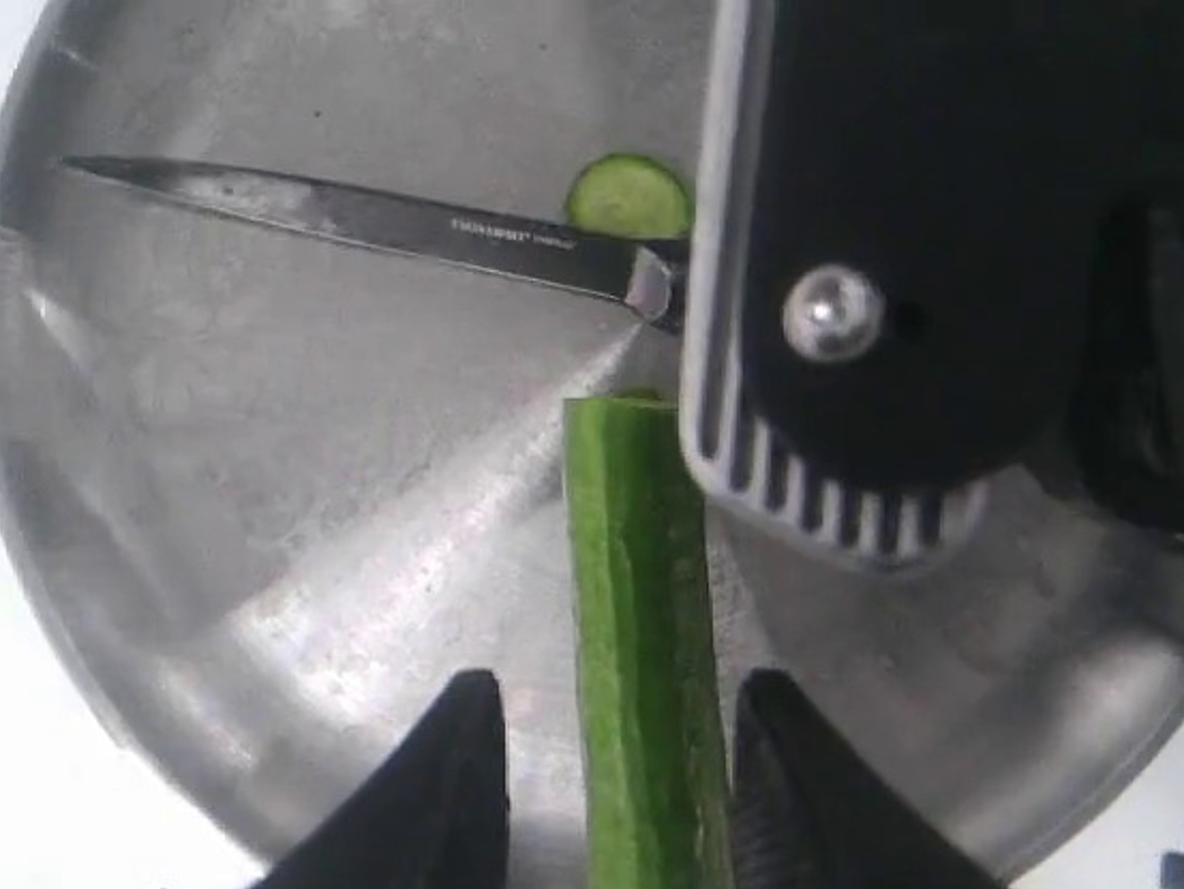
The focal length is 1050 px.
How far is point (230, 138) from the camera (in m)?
0.223
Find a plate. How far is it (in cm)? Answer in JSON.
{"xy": [270, 450], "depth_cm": 22.2}
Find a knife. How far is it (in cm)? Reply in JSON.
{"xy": [641, 277], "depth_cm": 21.5}
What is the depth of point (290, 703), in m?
0.219
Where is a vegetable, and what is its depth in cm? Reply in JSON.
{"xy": [626, 193], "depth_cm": 21.6}
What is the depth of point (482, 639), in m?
0.218
